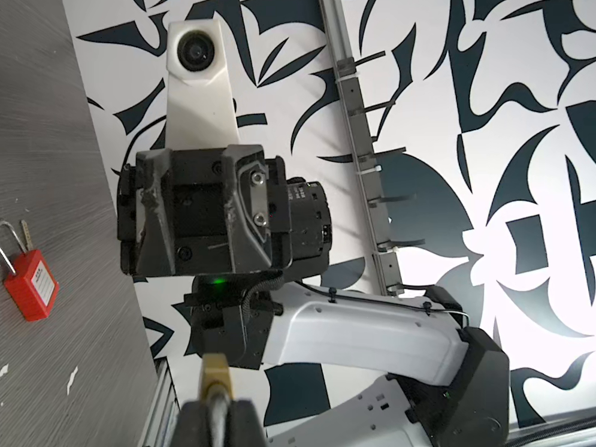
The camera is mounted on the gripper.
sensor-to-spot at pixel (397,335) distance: 37.8cm
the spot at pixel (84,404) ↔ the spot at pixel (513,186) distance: 77.1cm
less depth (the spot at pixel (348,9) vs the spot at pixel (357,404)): The spot at pixel (357,404)
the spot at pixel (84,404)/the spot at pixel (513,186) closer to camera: The spot at pixel (84,404)
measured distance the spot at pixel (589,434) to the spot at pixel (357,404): 65.9cm
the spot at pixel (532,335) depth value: 86.3cm
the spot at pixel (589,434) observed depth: 88.1cm
